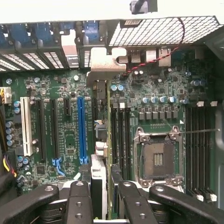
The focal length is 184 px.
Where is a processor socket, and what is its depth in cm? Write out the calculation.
Pixel: (157, 159)
Opposite edges: (133, 157), (183, 155)
Apparent size = √((183 - 133)² + (157 - 155)²) = 50 px
True size ≈ 7.9 cm
Distance = focal length · true size / apparent size = 184 · 7.9 / 50 = 29.1 cm
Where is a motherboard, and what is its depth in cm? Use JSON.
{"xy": [57, 89], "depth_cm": 27.5}
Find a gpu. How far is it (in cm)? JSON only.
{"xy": [99, 184], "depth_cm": 12.4}
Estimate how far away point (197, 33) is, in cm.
20.5
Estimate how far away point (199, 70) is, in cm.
27.9
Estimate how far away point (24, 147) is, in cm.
26.4
